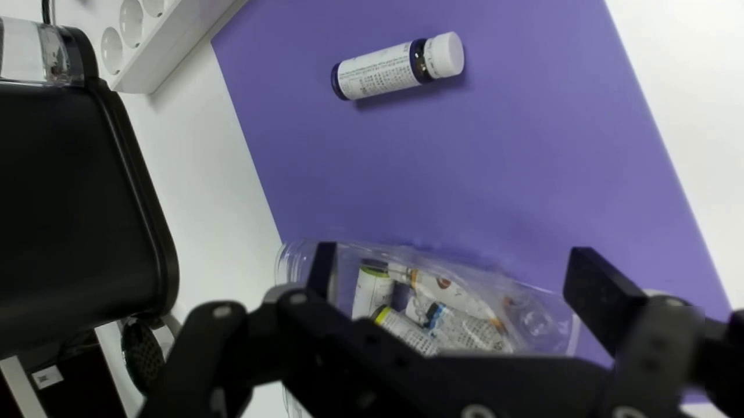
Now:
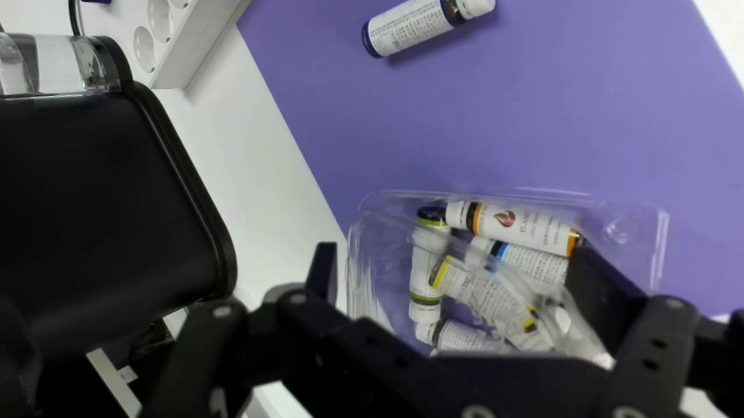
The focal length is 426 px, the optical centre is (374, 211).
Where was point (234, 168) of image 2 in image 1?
[190, 183]
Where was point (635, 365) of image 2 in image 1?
on the gripper
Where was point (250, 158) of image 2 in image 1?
[207, 176]
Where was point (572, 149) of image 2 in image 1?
[520, 219]
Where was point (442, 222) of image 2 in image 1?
[385, 273]
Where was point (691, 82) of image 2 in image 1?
[635, 174]
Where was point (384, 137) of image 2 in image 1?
[343, 178]
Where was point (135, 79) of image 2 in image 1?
[100, 76]
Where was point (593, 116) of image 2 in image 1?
[543, 191]
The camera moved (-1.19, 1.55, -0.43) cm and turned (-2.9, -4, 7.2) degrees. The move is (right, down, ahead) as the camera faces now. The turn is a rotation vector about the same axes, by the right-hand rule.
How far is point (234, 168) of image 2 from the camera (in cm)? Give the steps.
Match in image 1: (190, 183)
Lens distortion: small
Without the rotation = (190, 183) rotated by (2.9, 4, -7.2) degrees = (220, 183)
Shift in y = 183 − 168 = 15 px
Pixels from centre = 183 − 211 = -28 px
Depth = (focal length × move down − pixels from centre × move ahead) / shift = (426 × 1.55 − (-28) × (-0.43)) / 15 = (660.3 − 12.04) / 15 = 648.26 / 15 = 43.2 cm
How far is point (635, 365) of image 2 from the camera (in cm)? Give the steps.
Match in image 1: it moves with the camera, so can't triangulate
Estimated depth ≈ 8.5 cm
